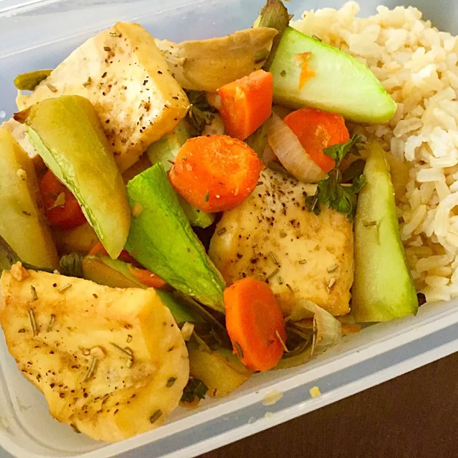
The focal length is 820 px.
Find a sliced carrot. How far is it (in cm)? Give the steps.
Position in the image: (215, 172)
Endpoints: (169, 175), (261, 168)
Size in pixels = √((261 − 169)² + (175 − 168)²) = 92 px
True size ≈ 2.6 cm
Distance from the camera = focal length × true size / size in pixels = 820 × 2.6 / 92 = 23.2 cm
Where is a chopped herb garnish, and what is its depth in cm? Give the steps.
Position in the image: (336, 182)
Endpoints: (330, 208), (354, 134)
Size in pixels = √((354 − 330)² + (208 − 134)²) = 78 px
True size ≈ 2.3 cm
Distance from the camera = focal length × true size / size in pixels = 820 × 2.3 / 78 = 24.2 cm
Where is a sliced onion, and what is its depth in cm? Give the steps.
Position in the image: (292, 152)
Endpoints: (269, 121), (314, 181)
Size in pixels = √((314 − 269)² + (181 − 121)²) = 75 px
True size ≈ 2.3 cm
Distance from the camera = focal length × true size / size in pixels = 820 × 2.3 / 75 = 25.1 cm
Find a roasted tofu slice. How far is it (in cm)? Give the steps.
Position in the image: (120, 89)
Endpoints: (68, 56), (176, 123)
Size in pixels = √((176 − 68)² + (123 − 56)²) = 127 px
True size ≈ 3.6 cm
Distance from the camera = focal length × true size / size in pixels = 820 × 3.6 / 127 = 23.2 cm
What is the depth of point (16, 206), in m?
0.23
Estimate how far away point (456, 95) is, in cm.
26.8
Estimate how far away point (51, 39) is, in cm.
27.2
